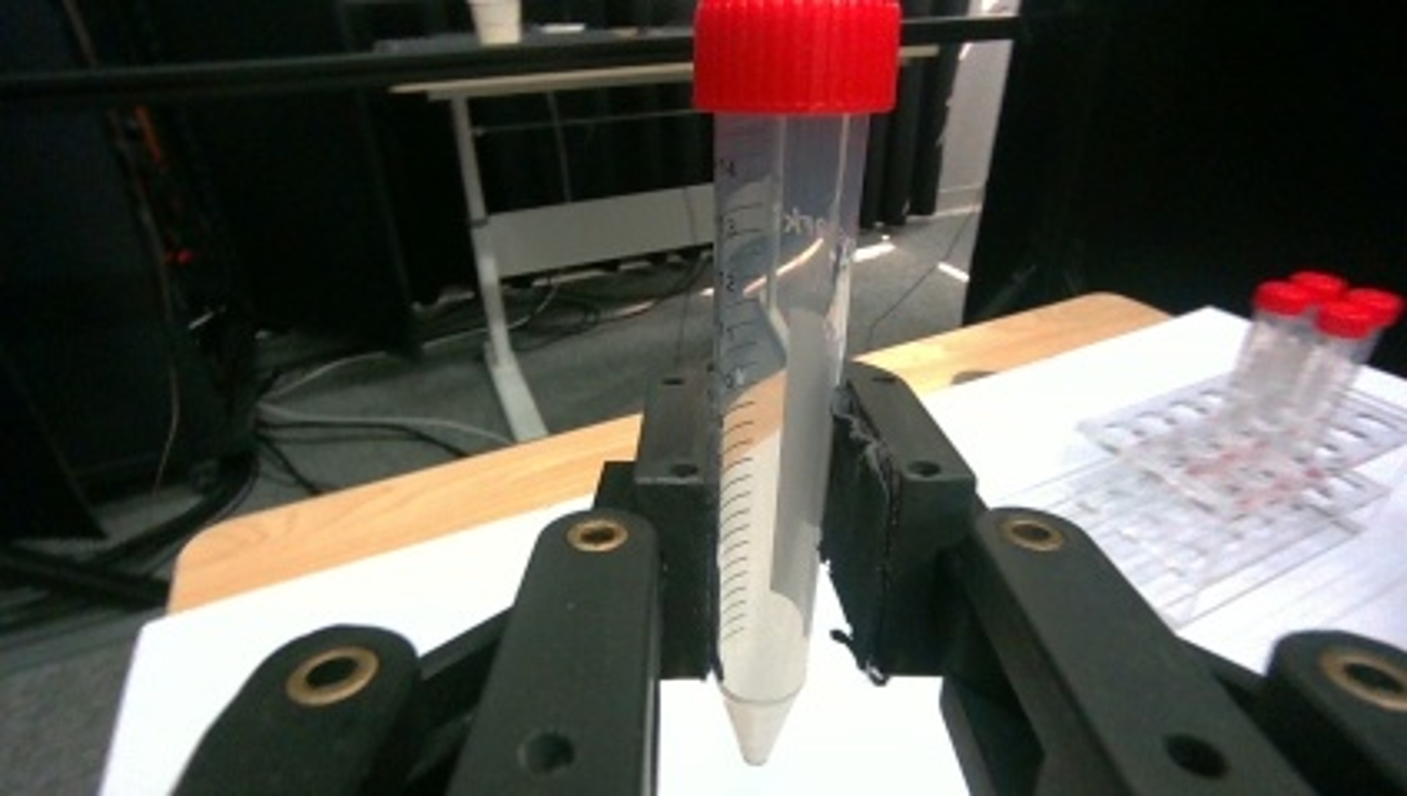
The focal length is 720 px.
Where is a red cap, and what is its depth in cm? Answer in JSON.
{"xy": [794, 58], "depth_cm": 6.6}
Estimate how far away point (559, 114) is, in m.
1.813
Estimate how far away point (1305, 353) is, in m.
0.353
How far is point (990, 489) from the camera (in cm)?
42.3
